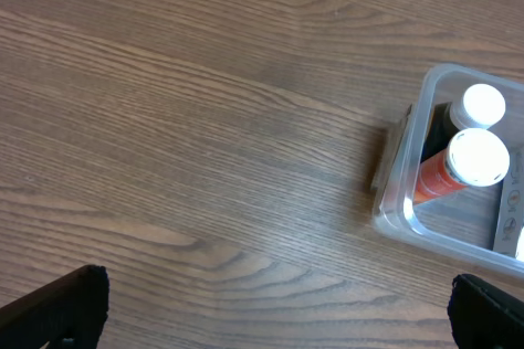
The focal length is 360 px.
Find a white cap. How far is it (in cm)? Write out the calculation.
Position in the image: (479, 108)
Edge pixels: (463, 95), (492, 124)
Size in pixels = sqrt((492 - 463)**2 + (124 - 95)**2) = 41 px
True size ~ 2.7 cm
Distance = focal length * true size / size in pixels = 360 * 2.7 / 41 = 23.7 cm
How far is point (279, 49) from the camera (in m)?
0.368
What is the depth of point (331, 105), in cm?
35.6
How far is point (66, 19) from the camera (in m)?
0.359
